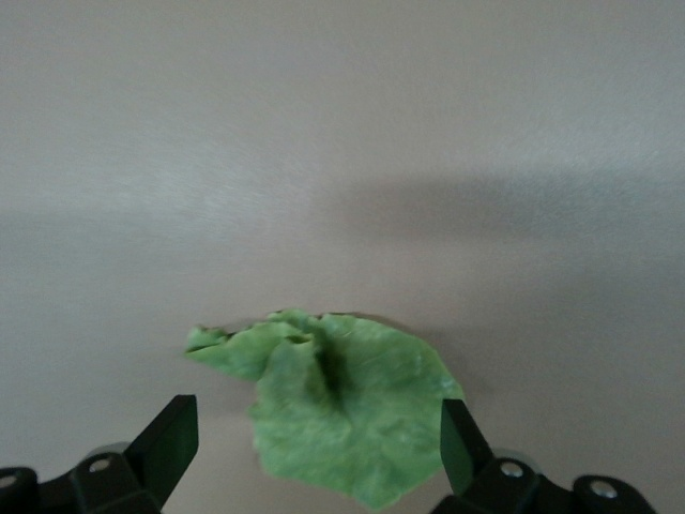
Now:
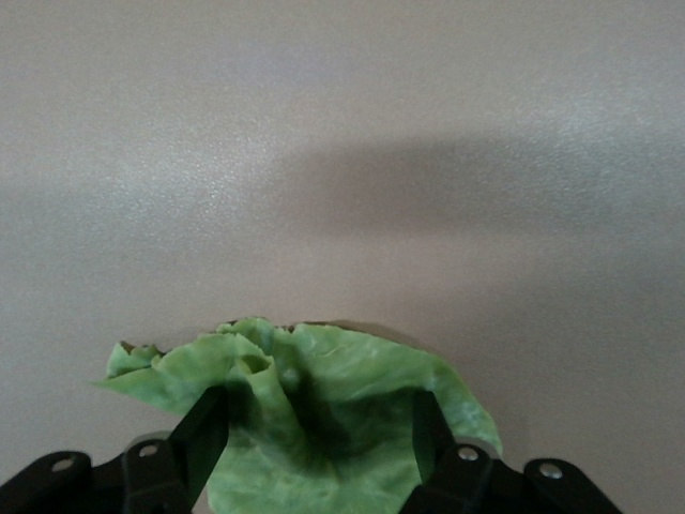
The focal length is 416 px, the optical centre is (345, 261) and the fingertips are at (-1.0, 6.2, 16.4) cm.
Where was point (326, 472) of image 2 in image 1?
[342, 420]
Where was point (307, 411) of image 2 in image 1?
[329, 375]
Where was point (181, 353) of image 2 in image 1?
[242, 336]
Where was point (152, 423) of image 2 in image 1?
[216, 384]
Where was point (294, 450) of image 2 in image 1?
[320, 403]
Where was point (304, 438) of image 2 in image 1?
[328, 394]
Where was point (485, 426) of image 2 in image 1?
[456, 392]
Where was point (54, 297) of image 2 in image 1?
[149, 290]
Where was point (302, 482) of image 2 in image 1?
[324, 427]
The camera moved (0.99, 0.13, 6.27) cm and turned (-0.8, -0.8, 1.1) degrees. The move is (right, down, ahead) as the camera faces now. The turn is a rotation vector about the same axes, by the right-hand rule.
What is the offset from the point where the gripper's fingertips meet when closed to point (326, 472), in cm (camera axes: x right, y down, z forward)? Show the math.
Same point in image 1: (342, 420)
Lens distortion: small
Corrected for the turn = (342, 420) rotated by (0.8, 0.8, -1.1) degrees = (351, 413)
Parallax in y = 413 - 472 = -59 px
Pixels from centre = 413 - 261 = 152 px
Depth = (focal length * move down - pixels from centre * move ahead) / parallax = (416 * 0.13 - 152 * 6.27) / (-59) = (54.08 - 953.04) / (-59) = -898.96 / (-59) = 15.2 cm
Right of the camera = (x - centre x) * depth / focal length = (326 - 345) * 15.2 / 416 = -0.7 cm
Down from the camera = (y - centre y) * depth / focal length = (472 - 261) * 15.2 / 416 = 7.7 cm
Offset = (right, down, depth) - fingertips = (-0.7, 7.7, 15.2) - (-1.0, 6.2, 16.4) = (0.3, 1.5, -1.2) cm
Between the fingers? maybe
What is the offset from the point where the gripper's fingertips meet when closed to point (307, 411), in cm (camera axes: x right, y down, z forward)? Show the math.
Same point in image 1: (329, 375)
Lens distortion: small
Corrected for the turn = (329, 375) rotated by (0.8, 0.8, -1.1) degrees = (337, 369)
Parallax in y = 369 - 411 = -42 px
Pixels from centre = 369 - 261 = 108 px
Depth = (focal length * move down - pixels from centre * move ahead) / parallax = (416 * 0.13 - 108 * 6.27) / (-42) = (54.08 - 677.16) / (-42) = -623.08 / (-42) = 14.8 cm
Right of the camera = (x - centre x) * depth / focal length = (307 - 345) * 14.8 / 416 = -1.4 cm
Down from the camera = (y - centre y) * depth / focal length = (411 - 261) * 14.8 / 416 = 5.3 cm
Offset = (right, down, depth) - fingertips = (-1.4, 5.3, 14.8) - (-1.0, 6.2, 16.4) = (-0.4, -0.9, -1.6) cm
Between the fingers? maybe
